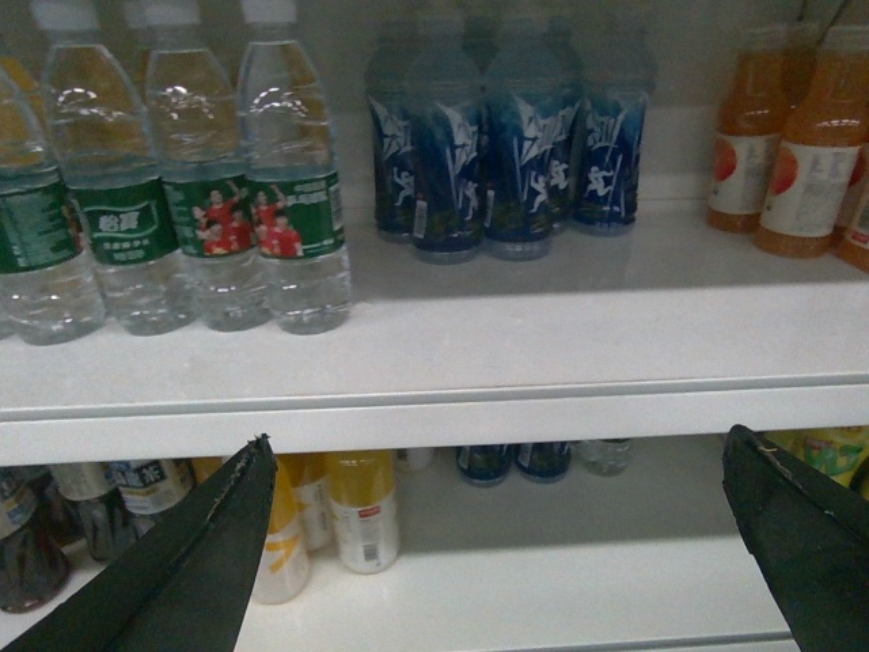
Q: How distant is the bottle at 293,186 from the gripper fingertips? Report lengths in cm. Answer in JSON.
A: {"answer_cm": 30.2}
